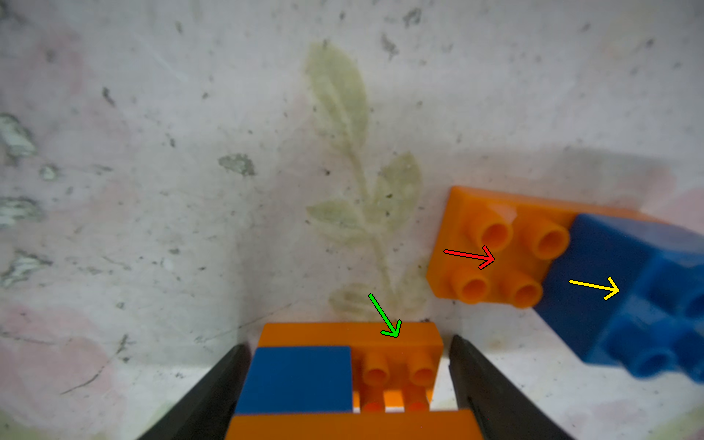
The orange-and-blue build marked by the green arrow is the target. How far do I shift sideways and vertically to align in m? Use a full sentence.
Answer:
Centering the claw on the orange-and-blue build marked by the green arrow means moving it 0.016 metres to the right and 0.014 metres up.
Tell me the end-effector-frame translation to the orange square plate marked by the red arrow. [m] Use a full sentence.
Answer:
Seen from the gripper's frame, the fingertips reach the orange square plate marked by the red arrow by moving 0.040 metres to the right, 0.046 metres up and 0.005 metres back.
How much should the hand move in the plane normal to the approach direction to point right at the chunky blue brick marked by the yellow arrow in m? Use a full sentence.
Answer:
The gripper is lined up with the chunky blue brick marked by the yellow arrow once it moves 0.061 metres to the right and 0.048 metres up.
